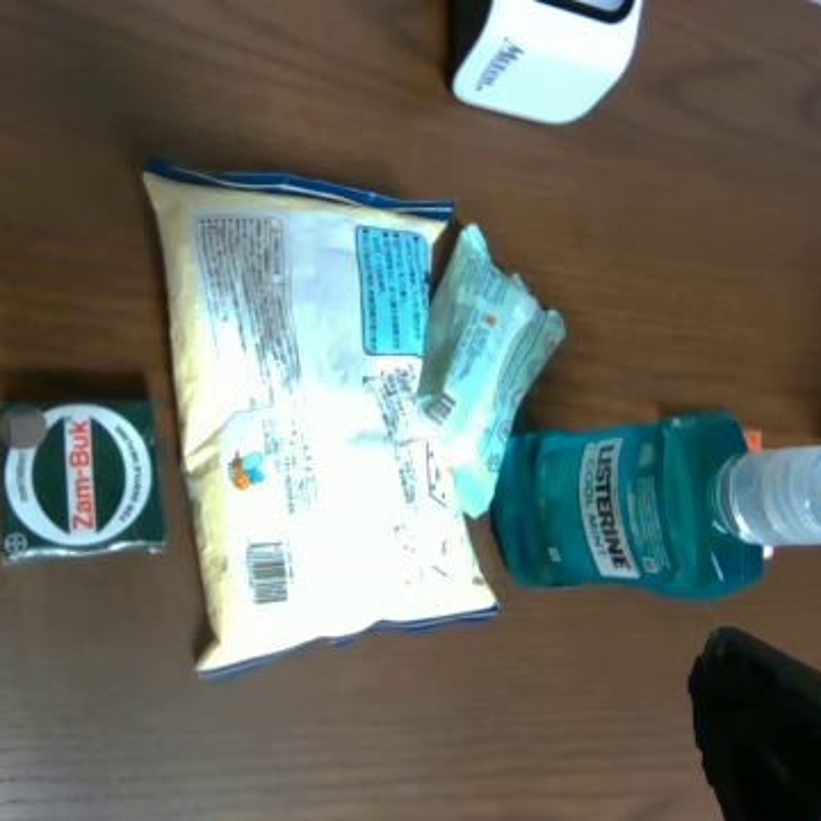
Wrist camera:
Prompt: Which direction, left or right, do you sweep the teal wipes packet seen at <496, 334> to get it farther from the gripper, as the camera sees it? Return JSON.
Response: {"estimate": "right"}

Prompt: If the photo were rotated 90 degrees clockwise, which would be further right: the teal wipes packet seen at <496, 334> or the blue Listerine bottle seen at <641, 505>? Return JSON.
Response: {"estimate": "the teal wipes packet"}

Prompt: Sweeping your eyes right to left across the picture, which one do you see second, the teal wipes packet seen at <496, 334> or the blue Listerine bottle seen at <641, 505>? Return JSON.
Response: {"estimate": "the teal wipes packet"}

